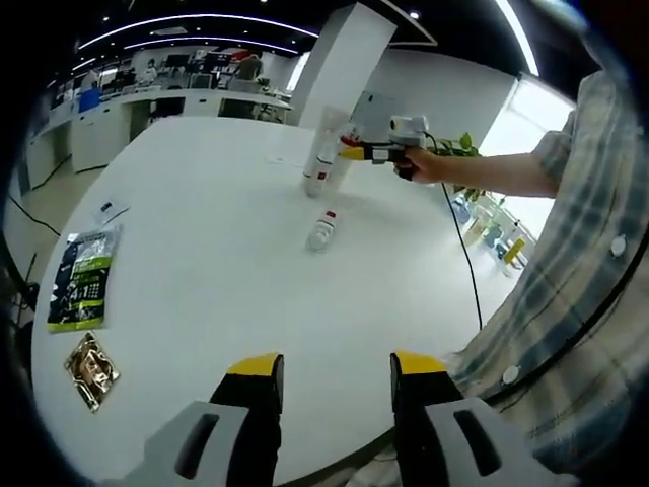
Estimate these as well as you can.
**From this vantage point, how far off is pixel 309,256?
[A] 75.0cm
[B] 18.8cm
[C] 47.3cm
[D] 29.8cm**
D

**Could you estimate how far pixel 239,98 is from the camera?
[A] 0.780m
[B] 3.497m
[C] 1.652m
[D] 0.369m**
C

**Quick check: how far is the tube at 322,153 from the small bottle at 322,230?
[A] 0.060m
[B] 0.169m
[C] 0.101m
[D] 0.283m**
B

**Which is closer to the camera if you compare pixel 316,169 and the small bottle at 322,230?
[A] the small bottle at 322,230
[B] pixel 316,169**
A

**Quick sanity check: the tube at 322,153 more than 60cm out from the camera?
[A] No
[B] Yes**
A

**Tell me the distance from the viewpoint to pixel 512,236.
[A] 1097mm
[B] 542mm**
A

